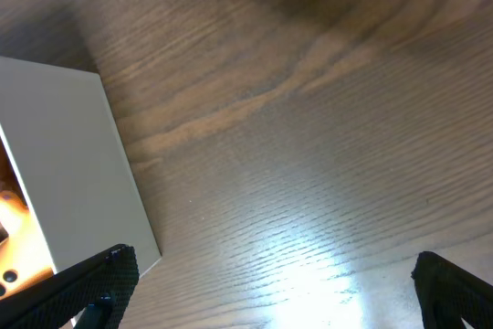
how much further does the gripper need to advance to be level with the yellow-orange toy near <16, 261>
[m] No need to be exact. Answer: 0.11 metres or so.
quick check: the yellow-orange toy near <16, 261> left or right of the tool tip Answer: Left.
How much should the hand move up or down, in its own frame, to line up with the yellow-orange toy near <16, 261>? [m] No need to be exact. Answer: It's 0.10 metres down in the gripper's frame.
